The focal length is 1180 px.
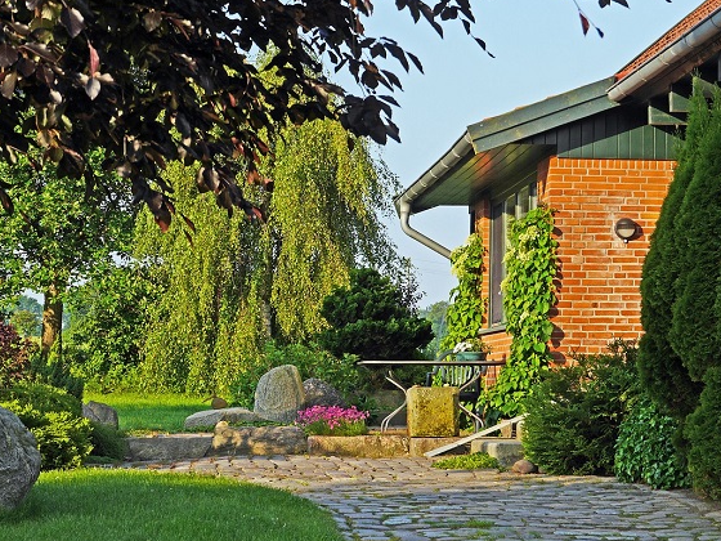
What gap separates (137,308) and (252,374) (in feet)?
34.3

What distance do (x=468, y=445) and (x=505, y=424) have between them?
65 centimetres

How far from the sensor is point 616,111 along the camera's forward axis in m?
12.2

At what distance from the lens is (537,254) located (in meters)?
12.3

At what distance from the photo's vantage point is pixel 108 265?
24838 mm

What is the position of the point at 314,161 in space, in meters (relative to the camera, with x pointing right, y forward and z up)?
(-0.90, 23.12, 2.14)

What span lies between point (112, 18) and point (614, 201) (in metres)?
9.60

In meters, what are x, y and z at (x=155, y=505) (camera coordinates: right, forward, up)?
(-1.38, 7.94, -1.58)

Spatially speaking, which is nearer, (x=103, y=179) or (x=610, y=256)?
(x=610, y=256)

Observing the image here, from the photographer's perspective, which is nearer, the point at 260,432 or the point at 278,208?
the point at 260,432

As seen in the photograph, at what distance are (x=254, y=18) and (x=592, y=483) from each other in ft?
23.6

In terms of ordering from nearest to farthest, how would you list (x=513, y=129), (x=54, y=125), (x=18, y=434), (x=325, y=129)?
(x=54, y=125) < (x=18, y=434) < (x=513, y=129) < (x=325, y=129)

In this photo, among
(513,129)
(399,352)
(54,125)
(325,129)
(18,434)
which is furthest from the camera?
(325,129)

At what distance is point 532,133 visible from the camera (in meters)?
11.8

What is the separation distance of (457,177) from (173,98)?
11.0 metres

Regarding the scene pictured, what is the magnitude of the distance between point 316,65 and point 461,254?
11772 mm

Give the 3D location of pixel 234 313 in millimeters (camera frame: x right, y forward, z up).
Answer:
(-2440, 22895, -838)

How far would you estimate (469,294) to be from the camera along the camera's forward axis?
15577 mm

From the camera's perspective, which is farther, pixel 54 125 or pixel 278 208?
pixel 278 208

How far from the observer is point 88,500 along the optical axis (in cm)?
820

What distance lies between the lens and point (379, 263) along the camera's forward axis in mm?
25135

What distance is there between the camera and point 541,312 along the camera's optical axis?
12.2 meters

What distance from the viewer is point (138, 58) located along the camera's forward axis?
11.2ft
